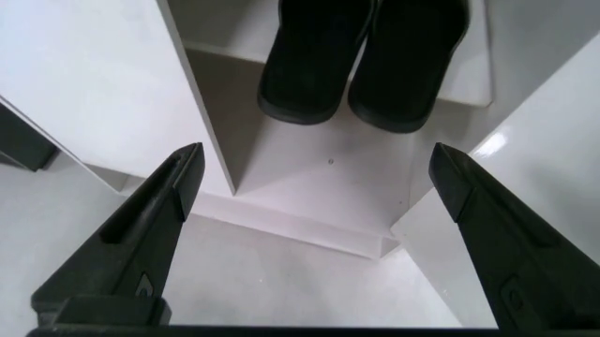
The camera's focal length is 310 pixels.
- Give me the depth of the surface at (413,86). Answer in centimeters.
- 24.6 cm, roughly.
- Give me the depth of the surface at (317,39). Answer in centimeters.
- 26.3 cm, roughly.
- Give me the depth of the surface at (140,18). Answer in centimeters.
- 18.4 cm, roughly.
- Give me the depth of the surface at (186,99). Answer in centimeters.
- 25.4 cm, roughly.
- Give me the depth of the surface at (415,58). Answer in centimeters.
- 25.7 cm, roughly.
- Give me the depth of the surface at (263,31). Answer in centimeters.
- 29.6 cm, roughly.
